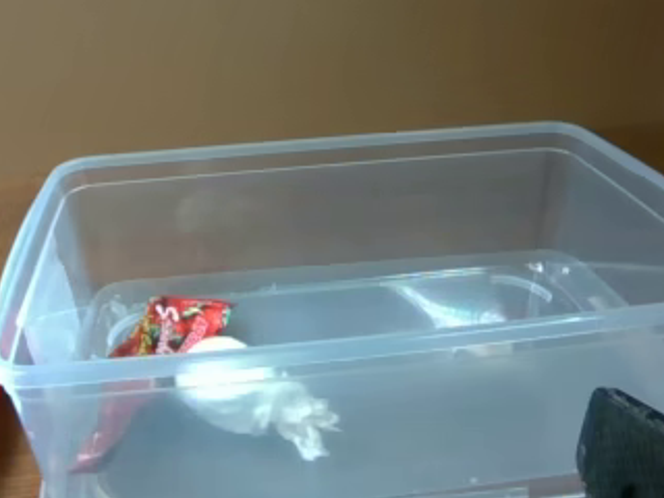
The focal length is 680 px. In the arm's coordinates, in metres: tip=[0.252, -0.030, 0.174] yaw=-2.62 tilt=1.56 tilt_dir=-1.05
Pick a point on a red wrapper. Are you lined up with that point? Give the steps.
Red wrapper: pixel (169, 326)
Where the gripper would land if lowered straight down: below the image
Gap right in the image ≈ -0.059 m
Gap up in the image ≈ 0.239 m
Image right, in the arm's axes = (cos(yaw), sin(yaw)) = (cos(-2.62), sin(-2.62)) = (-0.867, -0.498)
Image up, in the arm's axes = (-sin(yaw), cos(yaw)) = (0.498, -0.867)
Move = gap right × image right + gap up × image up = -0.059 × (-0.867, -0.498) + 0.239 × (0.498, -0.867) = (0.170, -0.178) m
Target = tip + move = (0.252, -0.030) + (0.170, -0.178) = (0.422, -0.208) m
Length of the move = √(0.170² + (-0.178)²) = 0.246 m
Lined up (within 0.02 m)? 0.246 ≥ 0.02, so no
